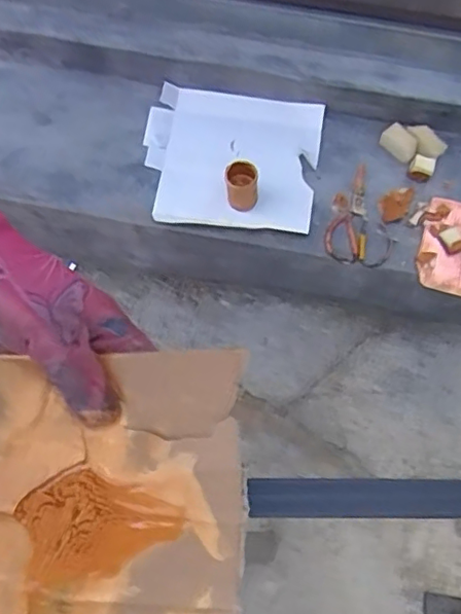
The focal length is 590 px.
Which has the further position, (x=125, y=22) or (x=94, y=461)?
(x=125, y=22)

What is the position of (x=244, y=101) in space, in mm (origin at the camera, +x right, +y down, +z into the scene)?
(26, -379, 1110)

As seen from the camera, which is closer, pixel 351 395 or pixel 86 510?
pixel 86 510

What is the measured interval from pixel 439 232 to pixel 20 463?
35.65 inches

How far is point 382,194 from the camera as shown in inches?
41.92

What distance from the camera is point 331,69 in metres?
1.065

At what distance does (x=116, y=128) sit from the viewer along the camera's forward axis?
1.094 meters

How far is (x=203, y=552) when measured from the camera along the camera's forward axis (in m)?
0.271

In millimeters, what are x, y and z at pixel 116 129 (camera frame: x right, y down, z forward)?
(-205, -322, 1093)

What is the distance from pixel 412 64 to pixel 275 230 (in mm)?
384

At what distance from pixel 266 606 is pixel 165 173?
793 mm

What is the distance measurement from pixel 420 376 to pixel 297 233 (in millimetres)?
399

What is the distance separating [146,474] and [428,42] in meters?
0.994

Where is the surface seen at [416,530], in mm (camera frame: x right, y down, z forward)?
(343, 412, 1064)

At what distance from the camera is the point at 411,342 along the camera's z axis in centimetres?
117.9

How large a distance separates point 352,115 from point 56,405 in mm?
958

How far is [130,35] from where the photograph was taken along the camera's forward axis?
1080mm

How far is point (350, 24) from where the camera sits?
101.9cm

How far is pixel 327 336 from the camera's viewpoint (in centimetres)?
117.5

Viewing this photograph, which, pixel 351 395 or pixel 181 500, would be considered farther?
pixel 351 395

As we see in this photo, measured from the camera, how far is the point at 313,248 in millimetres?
1021
